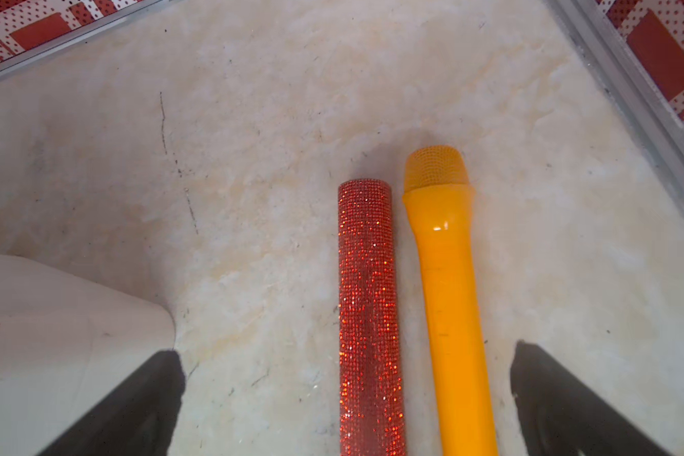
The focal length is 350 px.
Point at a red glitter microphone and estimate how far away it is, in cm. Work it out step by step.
Location: (372, 401)
Edges: (339, 338), (398, 336)
Apparent span = √((398 - 339)² + (338 - 336)²) = 59 px
True span ≈ 3.7 cm
Depth = focal length · true span / apparent span = 350 · 3.7 / 59 = 21.9 cm
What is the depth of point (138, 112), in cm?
34.6
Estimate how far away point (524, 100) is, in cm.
28.4
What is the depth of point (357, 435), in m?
0.201
